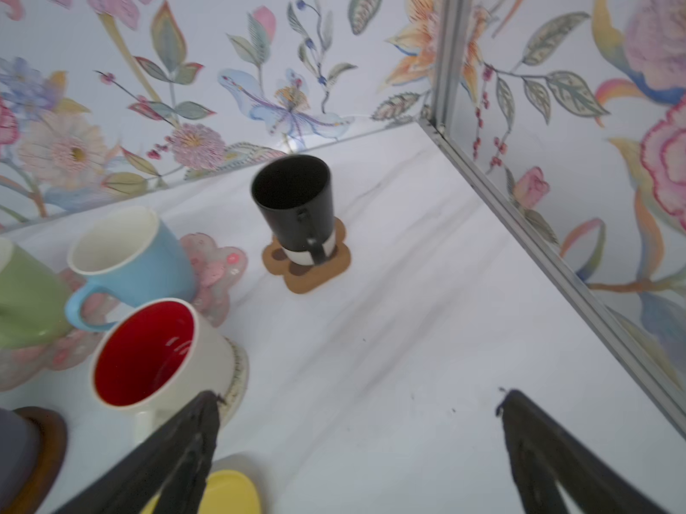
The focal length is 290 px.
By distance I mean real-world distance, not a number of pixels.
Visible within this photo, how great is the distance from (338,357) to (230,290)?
16.3 centimetres

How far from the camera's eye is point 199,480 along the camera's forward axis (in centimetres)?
8.9

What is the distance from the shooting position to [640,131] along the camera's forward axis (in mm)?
253

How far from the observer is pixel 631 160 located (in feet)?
0.88

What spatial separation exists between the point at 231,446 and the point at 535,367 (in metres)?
0.29

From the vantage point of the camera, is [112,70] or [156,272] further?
[112,70]

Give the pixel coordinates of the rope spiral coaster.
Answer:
(238,378)

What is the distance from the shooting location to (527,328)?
0.964 feet

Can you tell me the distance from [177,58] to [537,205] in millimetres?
574

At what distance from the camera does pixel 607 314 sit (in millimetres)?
333

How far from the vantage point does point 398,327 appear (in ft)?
1.03

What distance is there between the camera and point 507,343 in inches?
11.36

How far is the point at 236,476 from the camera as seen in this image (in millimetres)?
251

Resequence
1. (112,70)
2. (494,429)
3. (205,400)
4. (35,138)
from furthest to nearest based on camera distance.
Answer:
(35,138) > (112,70) > (494,429) > (205,400)

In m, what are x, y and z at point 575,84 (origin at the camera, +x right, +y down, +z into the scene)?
(0.260, -0.181, 0.300)

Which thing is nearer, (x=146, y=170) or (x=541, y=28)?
(x=541, y=28)

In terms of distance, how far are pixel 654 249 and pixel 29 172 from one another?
33.93 inches

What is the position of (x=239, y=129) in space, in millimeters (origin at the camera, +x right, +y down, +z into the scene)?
(-188, -219, 527)
